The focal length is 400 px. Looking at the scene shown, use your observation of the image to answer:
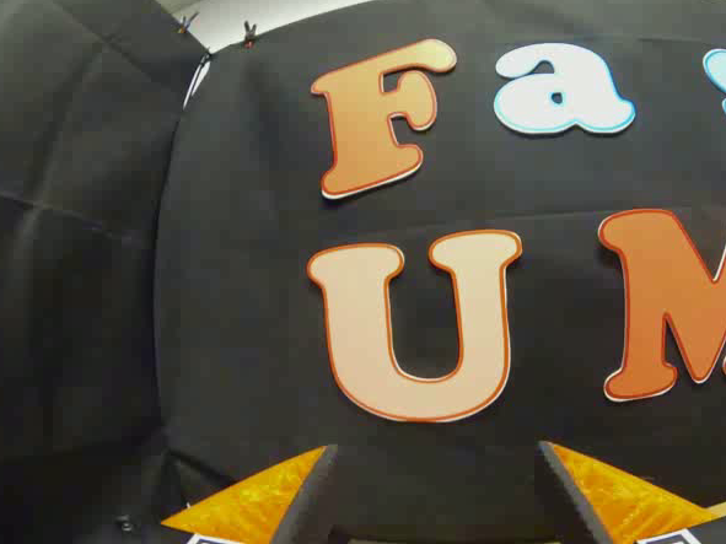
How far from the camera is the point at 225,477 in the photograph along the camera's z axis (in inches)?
23.09

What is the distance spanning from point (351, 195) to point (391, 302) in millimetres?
222

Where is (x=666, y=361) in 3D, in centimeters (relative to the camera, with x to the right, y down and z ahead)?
(40.0, 13.7, 39.7)

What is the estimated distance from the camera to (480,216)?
1.746ft

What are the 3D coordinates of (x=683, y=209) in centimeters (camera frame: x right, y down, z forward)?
(45.2, -11.1, 41.9)

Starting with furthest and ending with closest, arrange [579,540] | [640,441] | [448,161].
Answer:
[448,161]
[640,441]
[579,540]

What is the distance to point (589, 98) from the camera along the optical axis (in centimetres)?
51.2

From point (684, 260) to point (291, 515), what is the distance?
553mm

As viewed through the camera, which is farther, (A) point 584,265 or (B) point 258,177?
(B) point 258,177

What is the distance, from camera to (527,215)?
0.507m

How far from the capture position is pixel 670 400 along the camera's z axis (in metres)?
0.394

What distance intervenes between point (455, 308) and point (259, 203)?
420 mm

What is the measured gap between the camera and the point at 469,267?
50.8cm

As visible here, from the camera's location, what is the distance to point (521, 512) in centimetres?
46.1

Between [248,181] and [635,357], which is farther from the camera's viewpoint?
[248,181]

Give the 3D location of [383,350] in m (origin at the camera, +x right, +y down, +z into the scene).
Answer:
(0.027, 0.122, 0.525)

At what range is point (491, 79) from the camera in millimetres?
593

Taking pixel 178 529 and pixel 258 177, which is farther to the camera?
pixel 258 177

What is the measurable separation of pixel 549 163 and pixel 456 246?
206 millimetres

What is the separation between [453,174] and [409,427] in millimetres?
429

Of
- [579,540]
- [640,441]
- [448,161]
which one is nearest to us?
[579,540]

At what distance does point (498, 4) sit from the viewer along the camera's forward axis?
65.1 centimetres

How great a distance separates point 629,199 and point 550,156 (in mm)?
139
